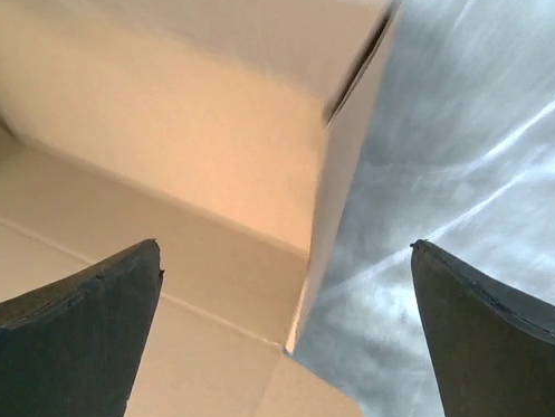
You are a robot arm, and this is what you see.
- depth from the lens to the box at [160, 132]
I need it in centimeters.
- 25.2 centimetres.
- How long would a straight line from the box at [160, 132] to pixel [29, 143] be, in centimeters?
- 13.2 centimetres.
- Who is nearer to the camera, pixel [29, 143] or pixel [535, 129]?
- Pixel [535, 129].
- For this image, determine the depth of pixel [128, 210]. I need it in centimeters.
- 30.1 centimetres.
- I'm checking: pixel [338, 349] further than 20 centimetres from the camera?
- Yes.
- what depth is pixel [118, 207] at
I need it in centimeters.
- 30.1 centimetres.
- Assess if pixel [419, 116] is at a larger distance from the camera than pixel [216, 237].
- No.
